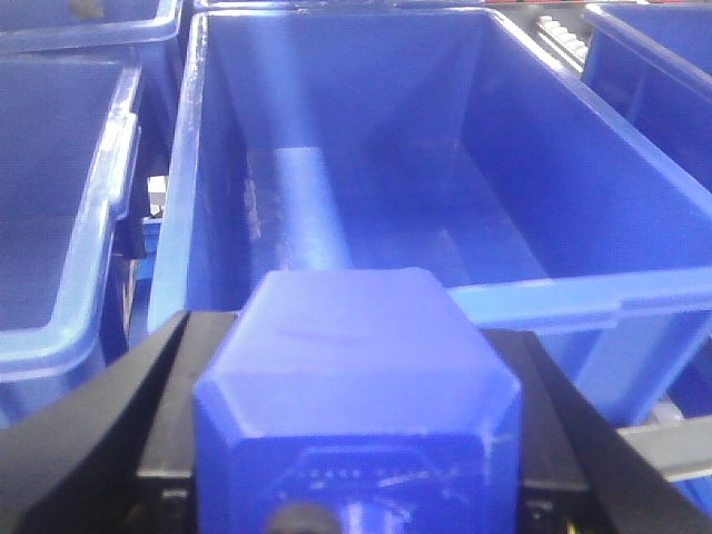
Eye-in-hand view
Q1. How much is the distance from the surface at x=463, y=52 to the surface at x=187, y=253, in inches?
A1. 19.6 inches

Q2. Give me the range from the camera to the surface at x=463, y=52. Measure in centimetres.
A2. 67.6 centimetres

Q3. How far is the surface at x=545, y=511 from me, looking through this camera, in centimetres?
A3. 7.0 centimetres

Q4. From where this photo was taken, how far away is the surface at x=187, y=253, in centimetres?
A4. 30.4 centimetres

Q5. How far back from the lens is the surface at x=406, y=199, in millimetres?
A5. 644 millimetres

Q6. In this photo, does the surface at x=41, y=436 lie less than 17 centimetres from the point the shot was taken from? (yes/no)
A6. yes

